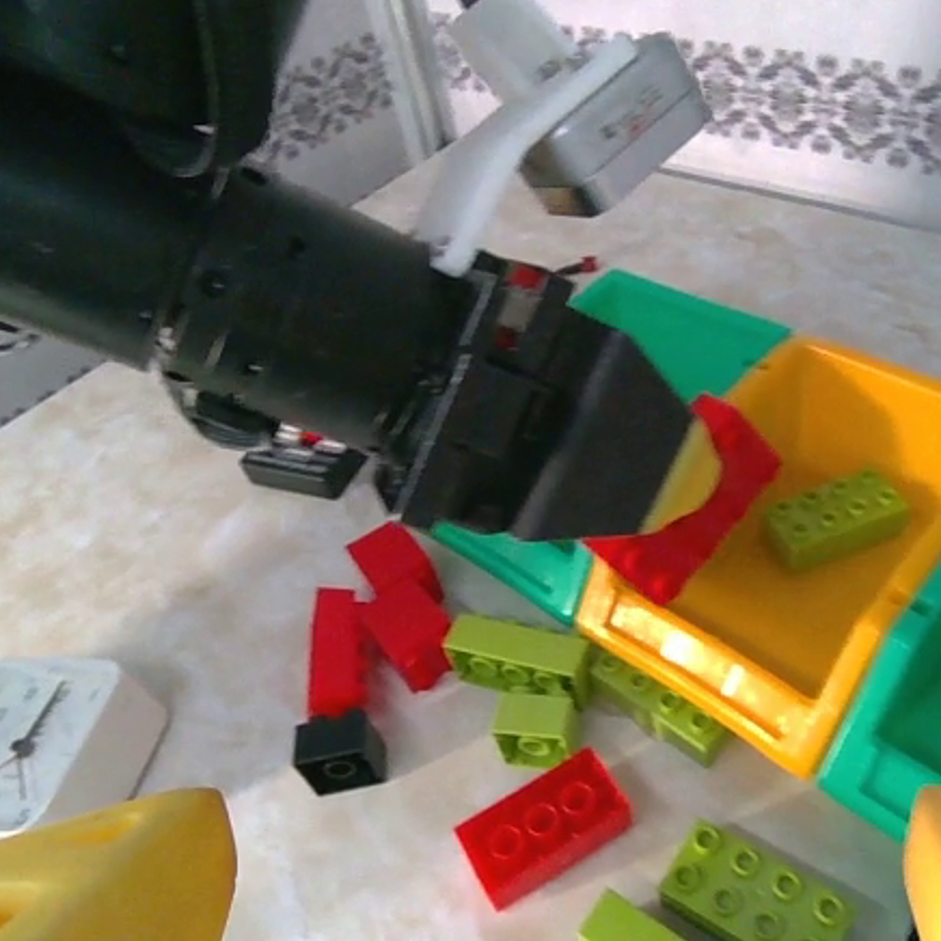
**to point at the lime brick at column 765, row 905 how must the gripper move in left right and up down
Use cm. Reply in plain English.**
Shift it 7.1 centimeters right and 18.5 centimeters down.

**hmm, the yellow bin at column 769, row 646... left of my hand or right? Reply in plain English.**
Confirmed: right.

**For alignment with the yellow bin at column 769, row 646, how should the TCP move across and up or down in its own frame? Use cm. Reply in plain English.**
You'd move 9.4 centimeters right and 15.4 centimeters down.

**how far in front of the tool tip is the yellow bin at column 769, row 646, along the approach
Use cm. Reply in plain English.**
The yellow bin at column 769, row 646: 25.5 centimeters.

